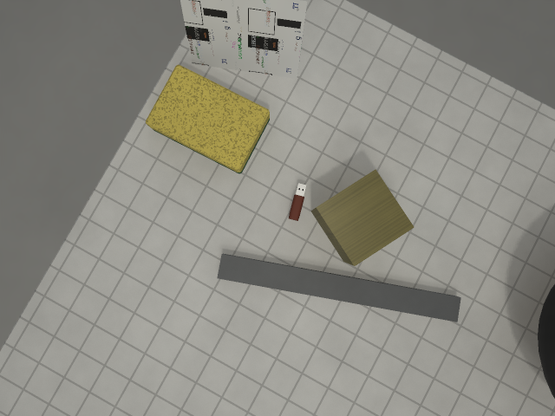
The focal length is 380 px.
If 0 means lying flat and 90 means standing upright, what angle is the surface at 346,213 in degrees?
0
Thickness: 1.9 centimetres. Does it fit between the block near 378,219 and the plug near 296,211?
no
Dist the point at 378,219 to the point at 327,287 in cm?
8.5
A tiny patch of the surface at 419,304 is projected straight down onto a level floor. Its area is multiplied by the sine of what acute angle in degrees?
90
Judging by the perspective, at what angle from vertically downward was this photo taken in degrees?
4
